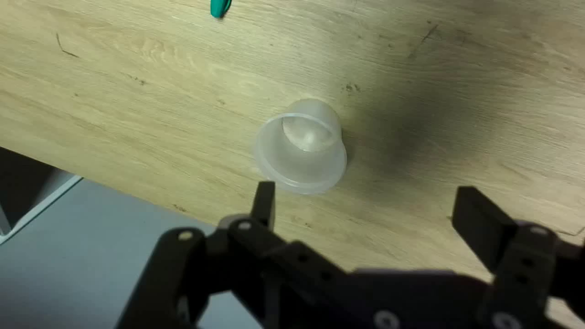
Now find how far the spot at (154,52) is from the cup @ (301,160). Round it. Don't use digits.
=> Twenty-four centimetres.
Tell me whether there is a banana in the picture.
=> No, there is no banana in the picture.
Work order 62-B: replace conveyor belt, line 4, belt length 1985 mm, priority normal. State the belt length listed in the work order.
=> 1985 mm
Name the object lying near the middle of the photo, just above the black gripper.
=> a translucent plastic cup
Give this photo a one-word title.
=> Tabletop
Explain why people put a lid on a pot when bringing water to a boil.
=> A lid traps heat and steam, so the water boils sooner.
